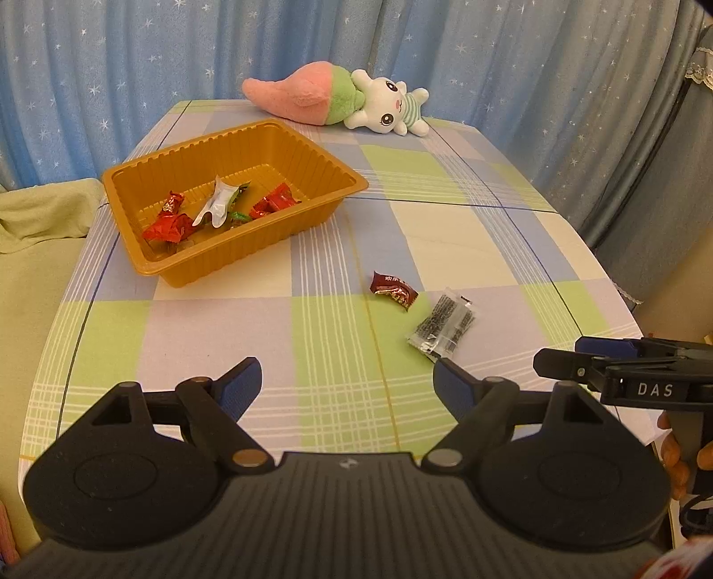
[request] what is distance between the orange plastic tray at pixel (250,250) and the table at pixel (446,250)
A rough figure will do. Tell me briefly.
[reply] ~249 mm
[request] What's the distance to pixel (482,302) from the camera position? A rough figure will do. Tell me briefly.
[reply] It's 374 mm away.
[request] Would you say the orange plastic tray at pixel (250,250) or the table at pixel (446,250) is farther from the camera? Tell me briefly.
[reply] The table sits farther back.
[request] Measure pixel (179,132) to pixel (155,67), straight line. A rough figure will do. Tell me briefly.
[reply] They're about 318 mm apart.
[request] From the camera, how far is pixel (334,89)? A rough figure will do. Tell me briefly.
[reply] The depth is 543 mm.
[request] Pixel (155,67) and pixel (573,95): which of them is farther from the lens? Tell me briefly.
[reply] Pixel (573,95).
